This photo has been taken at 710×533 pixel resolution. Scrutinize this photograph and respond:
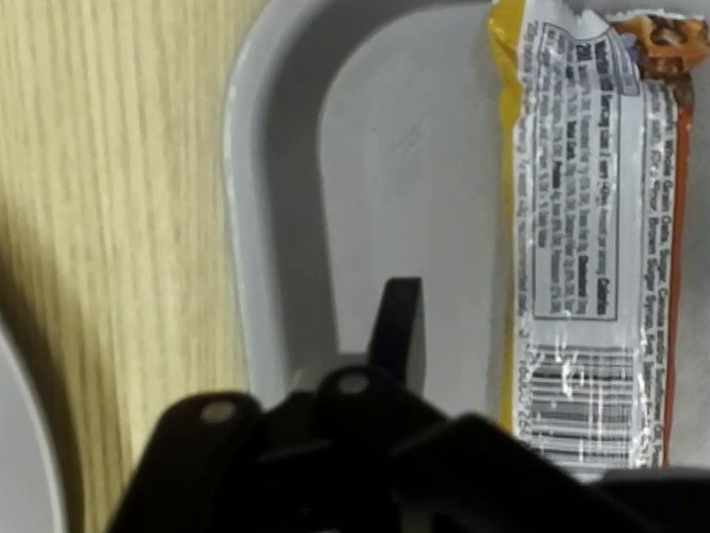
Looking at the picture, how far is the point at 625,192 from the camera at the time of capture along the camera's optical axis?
0.16 metres

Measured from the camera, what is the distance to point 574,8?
17.8cm

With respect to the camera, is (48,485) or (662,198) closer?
(662,198)

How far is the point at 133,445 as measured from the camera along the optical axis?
0.24 meters

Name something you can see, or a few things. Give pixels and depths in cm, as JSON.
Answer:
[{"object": "wrapped snack bar", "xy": [590, 206], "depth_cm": 16.1}]

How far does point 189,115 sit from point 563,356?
117mm

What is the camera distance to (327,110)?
20.0 centimetres

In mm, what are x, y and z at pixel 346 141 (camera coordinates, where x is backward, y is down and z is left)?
(-201, -33, 2)

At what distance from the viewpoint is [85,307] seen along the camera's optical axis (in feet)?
0.76

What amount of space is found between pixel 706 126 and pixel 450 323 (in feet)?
0.27

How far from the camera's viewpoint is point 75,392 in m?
0.24

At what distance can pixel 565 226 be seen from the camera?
164mm

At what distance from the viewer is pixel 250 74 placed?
0.19 m

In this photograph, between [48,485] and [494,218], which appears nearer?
[494,218]

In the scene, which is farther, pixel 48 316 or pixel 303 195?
pixel 48 316

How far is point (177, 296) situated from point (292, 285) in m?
0.04

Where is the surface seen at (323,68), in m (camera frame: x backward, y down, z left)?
(-0.194, -0.050, 0.008)

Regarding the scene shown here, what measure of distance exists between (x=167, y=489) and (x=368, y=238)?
11.6 centimetres
